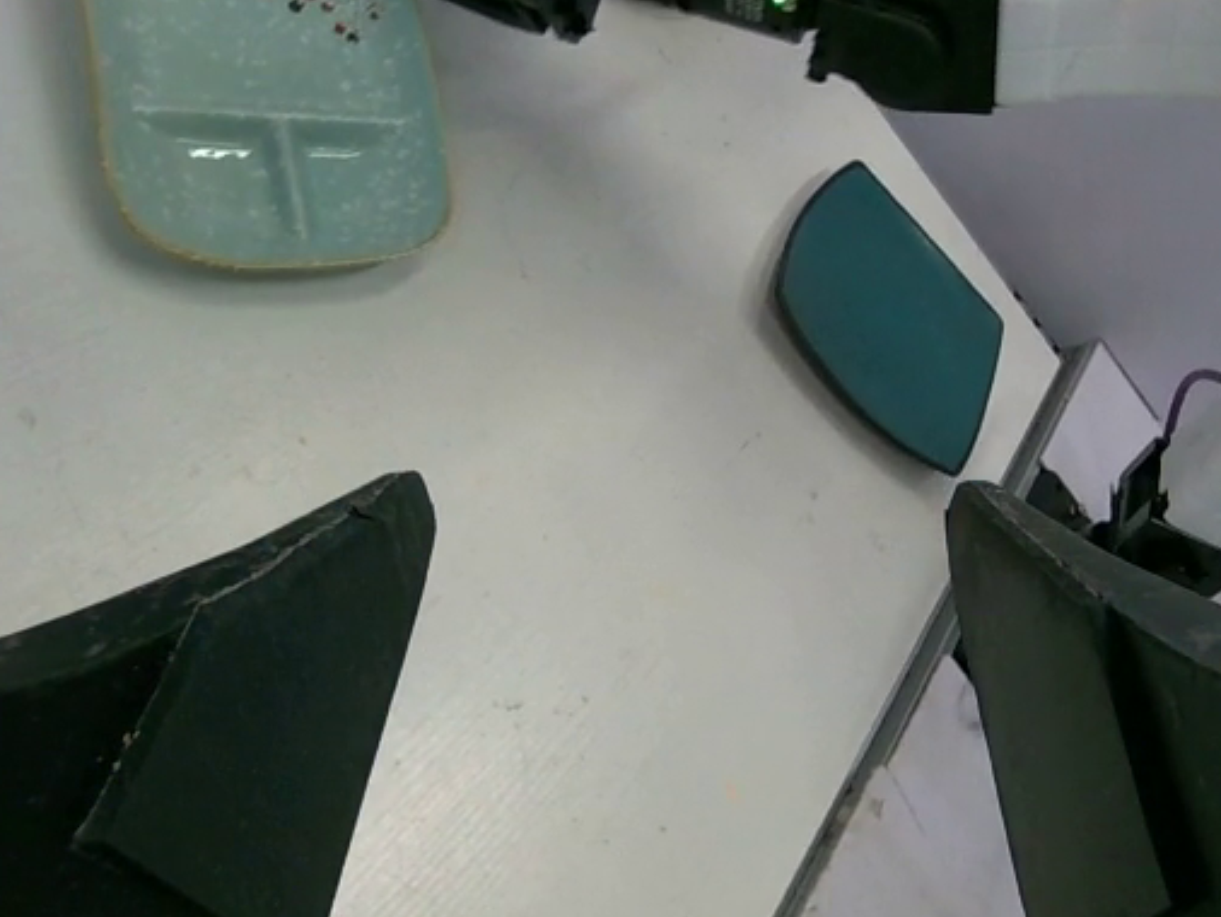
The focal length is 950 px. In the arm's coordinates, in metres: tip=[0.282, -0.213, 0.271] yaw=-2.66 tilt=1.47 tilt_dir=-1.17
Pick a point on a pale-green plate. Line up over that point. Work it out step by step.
Pale-green plate: pixel (256, 47)
Spot straight below the gripper: (254, 749)
Offset right in the picture ≈ -0.076 m
Offset up in the picture ≈ 0.263 m
Picture right, in the arm's axes = (cos(yaw), sin(yaw)) = (cos(-2.66), sin(-2.66)) = (-0.886, -0.463)
Picture up, in the arm's axes = (-sin(yaw), cos(yaw)) = (0.463, -0.886)
Move = offset right · picture right + offset up · picture up = -0.076 · (-0.886, -0.463) + 0.263 · (0.463, -0.886) = (0.189, -0.198) m
Goal = tip + move = (0.282, -0.213) + (0.189, -0.198) = (0.471, -0.411) m
Length of the move = √(0.189² + (-0.198)²) = 0.274 m
Already lined up (within 0.02 m)? 0.274 ≥ 0.02, so no
